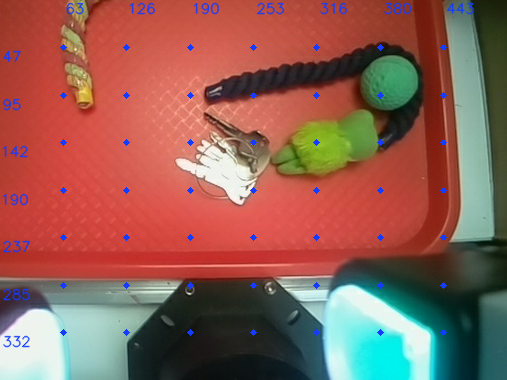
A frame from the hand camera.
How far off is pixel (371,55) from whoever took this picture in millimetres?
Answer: 289 millimeters
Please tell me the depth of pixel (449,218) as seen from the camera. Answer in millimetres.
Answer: 299 millimeters
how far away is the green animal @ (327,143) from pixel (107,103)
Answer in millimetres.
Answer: 169 millimeters
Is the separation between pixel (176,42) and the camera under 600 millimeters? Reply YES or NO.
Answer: YES
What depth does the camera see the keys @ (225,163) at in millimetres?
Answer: 283 millimeters
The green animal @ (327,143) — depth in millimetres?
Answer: 265 millimeters
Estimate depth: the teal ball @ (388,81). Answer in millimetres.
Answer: 271 millimeters
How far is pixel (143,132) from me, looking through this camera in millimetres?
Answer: 276 millimeters
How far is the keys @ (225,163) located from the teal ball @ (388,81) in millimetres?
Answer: 132 millimeters
